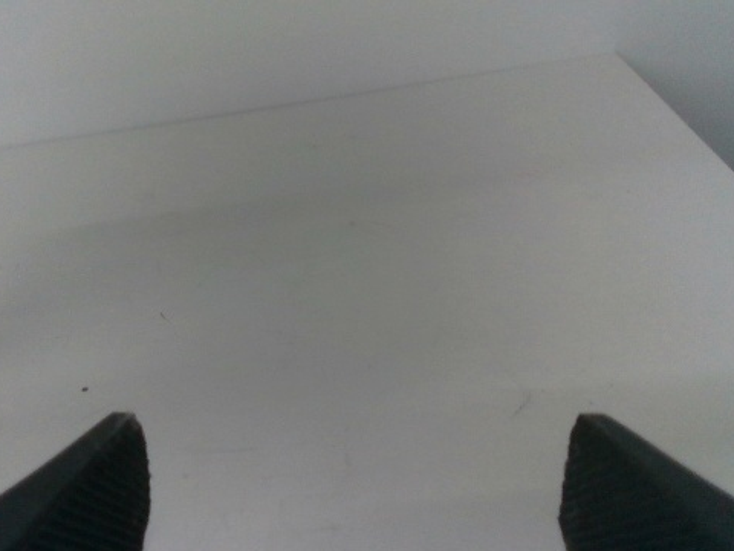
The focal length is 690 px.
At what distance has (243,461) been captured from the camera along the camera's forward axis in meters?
0.30

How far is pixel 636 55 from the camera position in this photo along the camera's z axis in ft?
2.07

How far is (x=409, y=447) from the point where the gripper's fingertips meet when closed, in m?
0.19

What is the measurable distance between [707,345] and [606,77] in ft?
1.08

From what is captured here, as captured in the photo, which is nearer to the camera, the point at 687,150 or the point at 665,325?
the point at 665,325

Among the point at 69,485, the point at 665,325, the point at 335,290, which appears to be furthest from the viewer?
the point at 335,290

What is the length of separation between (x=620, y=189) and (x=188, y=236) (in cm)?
28.1

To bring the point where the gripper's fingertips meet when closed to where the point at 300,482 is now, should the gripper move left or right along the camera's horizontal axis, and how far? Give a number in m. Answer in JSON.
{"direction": "left", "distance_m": 0.027}

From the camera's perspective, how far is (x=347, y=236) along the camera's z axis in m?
0.44

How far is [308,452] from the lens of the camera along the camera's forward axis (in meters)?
0.30

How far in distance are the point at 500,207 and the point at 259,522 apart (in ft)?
0.84

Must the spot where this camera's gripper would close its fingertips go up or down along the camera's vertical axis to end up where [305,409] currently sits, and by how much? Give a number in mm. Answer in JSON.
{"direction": "down", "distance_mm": 32}

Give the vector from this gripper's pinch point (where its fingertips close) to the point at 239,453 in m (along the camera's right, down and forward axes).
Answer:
(-0.056, 0.049, 0.189)

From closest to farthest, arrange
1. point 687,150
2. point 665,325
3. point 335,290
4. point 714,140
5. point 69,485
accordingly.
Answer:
point 69,485
point 665,325
point 335,290
point 687,150
point 714,140

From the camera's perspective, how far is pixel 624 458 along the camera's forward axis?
100 millimetres

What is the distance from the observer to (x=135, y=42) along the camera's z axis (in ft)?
1.96

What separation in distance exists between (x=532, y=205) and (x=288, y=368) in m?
0.19

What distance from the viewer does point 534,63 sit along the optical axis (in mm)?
629

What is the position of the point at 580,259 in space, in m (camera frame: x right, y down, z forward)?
(0.117, -0.009, 0.391)

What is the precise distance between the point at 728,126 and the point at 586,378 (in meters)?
0.47

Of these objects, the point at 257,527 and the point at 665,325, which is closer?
the point at 257,527

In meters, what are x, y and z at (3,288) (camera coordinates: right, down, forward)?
(-0.238, 0.009, 0.441)

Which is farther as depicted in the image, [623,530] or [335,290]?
[335,290]

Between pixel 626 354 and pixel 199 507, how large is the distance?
7.99 inches

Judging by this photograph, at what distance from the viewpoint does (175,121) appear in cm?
64.1

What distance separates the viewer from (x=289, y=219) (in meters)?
0.47

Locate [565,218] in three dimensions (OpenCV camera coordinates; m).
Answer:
(0.118, -0.034, 0.425)
